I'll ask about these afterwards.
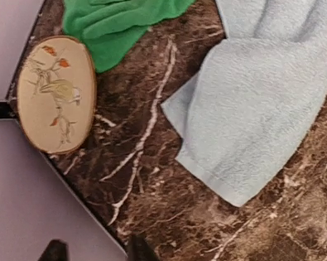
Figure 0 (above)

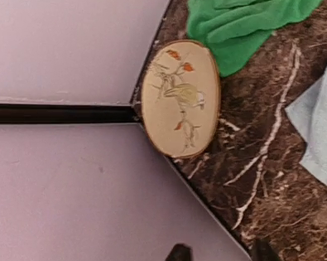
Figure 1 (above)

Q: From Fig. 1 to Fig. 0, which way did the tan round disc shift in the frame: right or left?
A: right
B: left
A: B
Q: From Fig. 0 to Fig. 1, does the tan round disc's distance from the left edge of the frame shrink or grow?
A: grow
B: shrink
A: A
